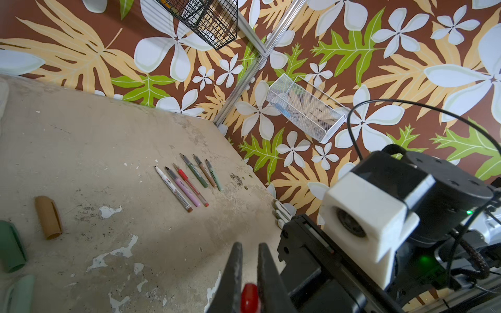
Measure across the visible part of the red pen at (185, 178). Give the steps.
True span ≈ 13.8 cm
Endpoints: (173, 163), (208, 206)
Span in the image = √((208 - 173)² + (206 - 163)²) = 55 px
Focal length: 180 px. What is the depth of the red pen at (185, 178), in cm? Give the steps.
Distance = focal length × true span / span in the image = 180 × 13.8 / 55 = 45.2 cm
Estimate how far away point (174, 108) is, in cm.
70.4
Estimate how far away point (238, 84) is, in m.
0.85
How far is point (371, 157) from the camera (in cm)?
9.8
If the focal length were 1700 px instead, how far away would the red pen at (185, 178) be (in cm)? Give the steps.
Distance = focal length × true span / span in the image = 1700 × 13.8 / 55 = 426.5 cm
